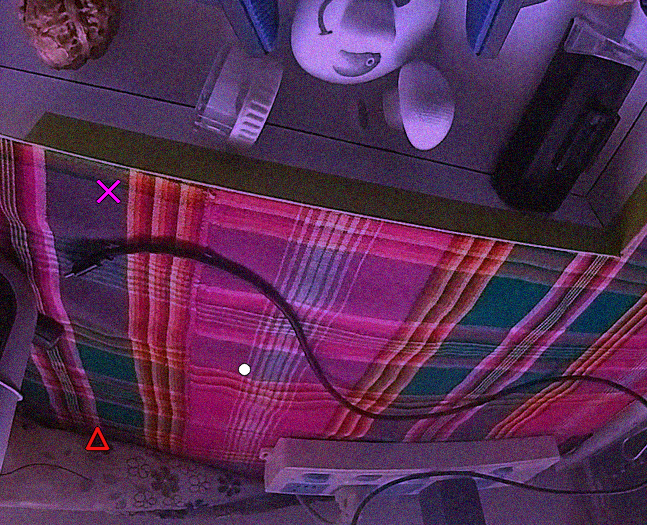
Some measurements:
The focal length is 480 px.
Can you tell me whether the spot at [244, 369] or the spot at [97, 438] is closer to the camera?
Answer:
spot at [244, 369]
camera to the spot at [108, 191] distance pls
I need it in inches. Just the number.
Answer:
6.7
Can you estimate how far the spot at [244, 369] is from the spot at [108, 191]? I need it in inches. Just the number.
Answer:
5.2
